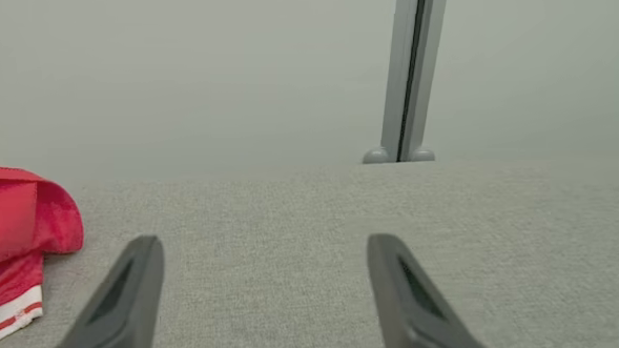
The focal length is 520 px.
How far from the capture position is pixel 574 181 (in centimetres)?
43.5

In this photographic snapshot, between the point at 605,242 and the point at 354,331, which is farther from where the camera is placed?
the point at 605,242

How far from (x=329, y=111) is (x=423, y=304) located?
0.70 m

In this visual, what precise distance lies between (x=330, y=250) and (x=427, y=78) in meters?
0.52

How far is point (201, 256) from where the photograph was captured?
31.9 cm

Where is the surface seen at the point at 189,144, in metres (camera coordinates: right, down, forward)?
(-0.179, -0.044, 0.766)

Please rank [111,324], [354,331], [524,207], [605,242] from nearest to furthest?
[111,324] → [354,331] → [605,242] → [524,207]

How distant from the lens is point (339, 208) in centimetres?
38.2

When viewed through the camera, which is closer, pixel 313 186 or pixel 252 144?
pixel 313 186

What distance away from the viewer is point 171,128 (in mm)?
752

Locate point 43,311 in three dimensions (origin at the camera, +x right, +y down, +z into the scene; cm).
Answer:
(-14.6, 7.5, 26.9)

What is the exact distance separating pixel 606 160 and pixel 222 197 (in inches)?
13.83

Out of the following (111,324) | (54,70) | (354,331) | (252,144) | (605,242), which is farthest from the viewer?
(252,144)

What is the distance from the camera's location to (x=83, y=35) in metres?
0.68

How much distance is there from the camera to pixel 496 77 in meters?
0.79

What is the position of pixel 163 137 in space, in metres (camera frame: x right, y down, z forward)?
(-0.216, -0.054, 0.756)

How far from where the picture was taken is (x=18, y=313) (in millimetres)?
258

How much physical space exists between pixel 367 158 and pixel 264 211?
0.47 meters

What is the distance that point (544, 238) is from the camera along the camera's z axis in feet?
1.13

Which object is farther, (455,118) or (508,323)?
(455,118)

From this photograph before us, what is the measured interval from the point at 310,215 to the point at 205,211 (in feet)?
0.26

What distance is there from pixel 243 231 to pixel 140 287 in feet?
0.86

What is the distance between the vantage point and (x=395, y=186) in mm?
421
